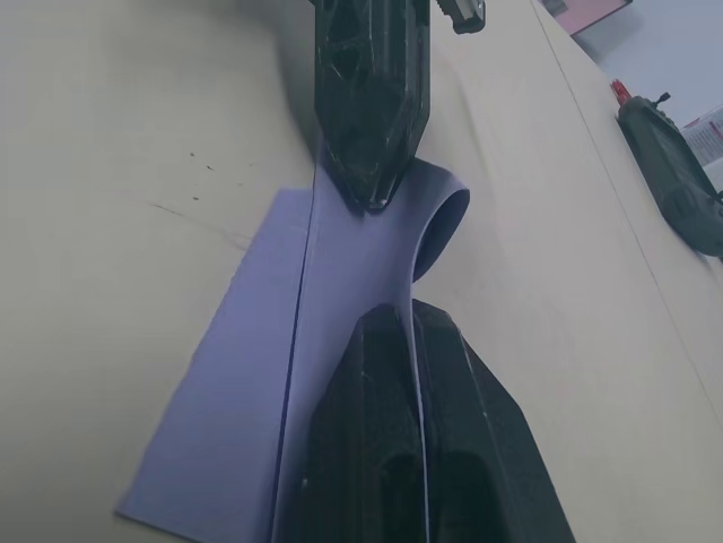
In this picture, how far from the camera is the spot at (x=395, y=68) in centimeters? Format: JSON

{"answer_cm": 11.2}

is the spot at (x=382, y=337) behind the spot at (x=237, y=214) depth-wise
Format: JSON

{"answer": false}

Give the depth of the spot at (x=324, y=249) relative to the camera. Give it in centimeters. Format: JSON

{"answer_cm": 10.9}

how far away is the spot at (x=318, y=157) from the camera in this shot
Give it in centimeters. Format: JSON

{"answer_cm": 13.0}

